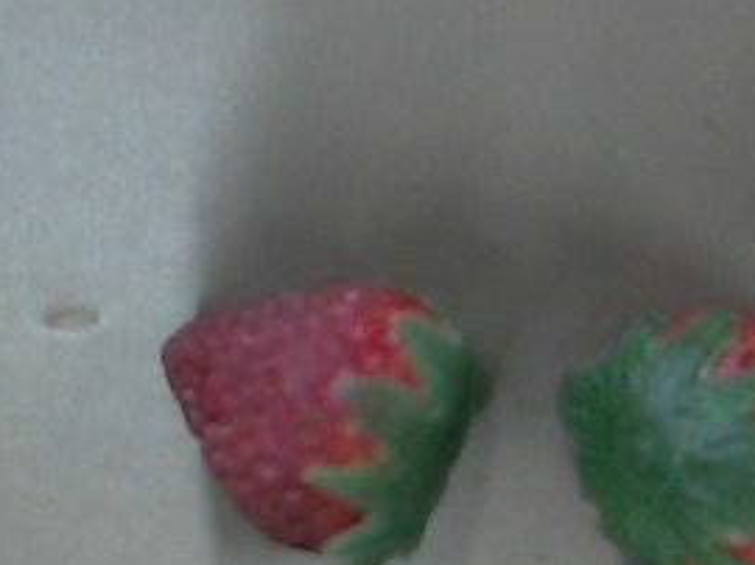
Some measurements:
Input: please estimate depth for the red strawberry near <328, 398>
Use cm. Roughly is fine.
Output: 13
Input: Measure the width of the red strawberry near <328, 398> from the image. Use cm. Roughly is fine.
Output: 3
